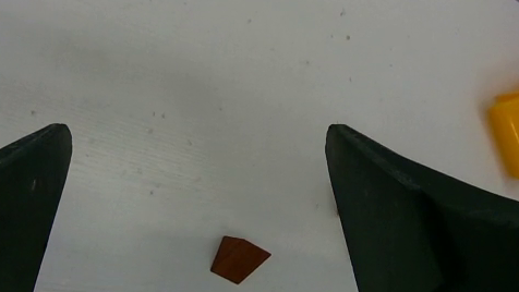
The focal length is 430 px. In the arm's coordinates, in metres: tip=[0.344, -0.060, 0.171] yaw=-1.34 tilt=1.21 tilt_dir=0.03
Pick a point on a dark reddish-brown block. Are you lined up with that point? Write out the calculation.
Dark reddish-brown block: pixel (238, 257)
Where the gripper would land, going straight down: (82, 189)
Error right in the picture ≈ 0.123 m
Error up in the picture ≈ -0.047 m
Picture right, in the arm's axes = (cos(yaw), sin(yaw)) = (cos(-1.34), sin(-1.34)) = (0.229, -0.973)
Picture up, in the arm's axes = (-sin(yaw), cos(yaw)) = (0.973, 0.229)
Move = error right × picture right + error up × picture up = 0.123 × (0.229, -0.973) + (-0.047) × (0.973, 0.229) = (-0.018, -0.130) m
Target = tip + move = (0.344, -0.060) + (-0.018, -0.130) = (0.326, -0.190) m
Length of the move = √((-0.018)² + (-0.130)²) = 0.131 m
Lined up (within 0.02 m)? 0.131 ≥ 0.02, so no
